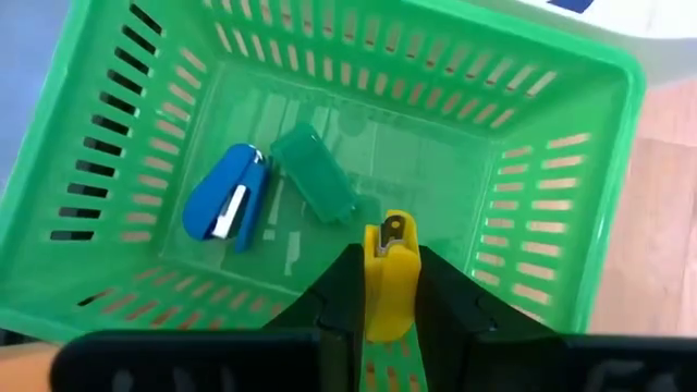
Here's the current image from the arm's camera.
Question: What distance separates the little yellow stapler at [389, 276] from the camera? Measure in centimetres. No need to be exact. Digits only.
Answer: 9

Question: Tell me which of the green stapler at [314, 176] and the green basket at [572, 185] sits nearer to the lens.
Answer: green basket

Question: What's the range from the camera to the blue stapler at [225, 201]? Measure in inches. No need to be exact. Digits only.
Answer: 5

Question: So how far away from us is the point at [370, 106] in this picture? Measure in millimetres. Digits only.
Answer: 145

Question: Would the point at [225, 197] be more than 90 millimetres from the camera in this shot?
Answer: yep

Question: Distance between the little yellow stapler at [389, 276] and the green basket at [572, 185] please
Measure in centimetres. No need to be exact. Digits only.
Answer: 6

